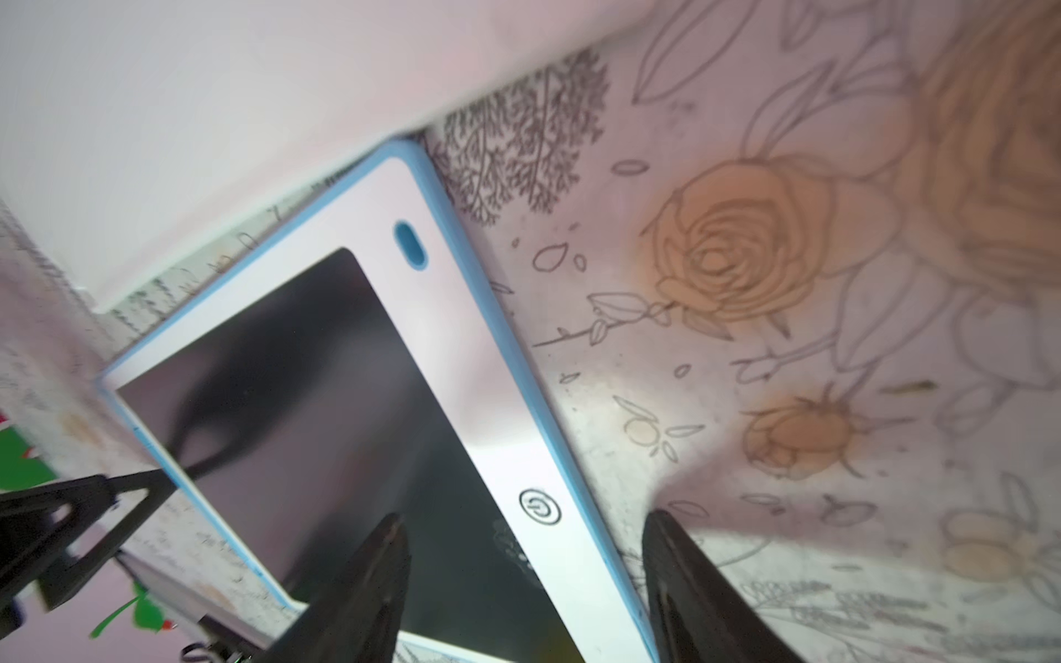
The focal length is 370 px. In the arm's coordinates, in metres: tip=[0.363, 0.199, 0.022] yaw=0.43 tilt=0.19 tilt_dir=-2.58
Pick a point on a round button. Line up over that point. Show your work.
Round button: pixel (540, 507)
Where the gripper would land: (533, 505)
Error right in the picture ≈ 0.002 m
Error up in the picture ≈ 0.000 m
Picture right, in the arm's axes = (cos(yaw), sin(yaw)) = (cos(0.43), sin(0.43)) = (0.909, 0.417)
Picture up, in the arm's axes = (-sin(yaw), cos(yaw)) = (-0.417, 0.909)
Move = error right * picture right + error up * picture up = 0.002 * (0.909, 0.417) + 0.000 * (-0.417, 0.909) = (0.002, 0.001) m
Target = tip + move = (0.363, 0.199) + (0.002, 0.001) = (0.365, 0.200) m
Distance to move = sqrt(0.002^2 + 0.001^2) = 0.002 m
Lined up already (within 0.02 m)? 0.002 < 0.02, so yes
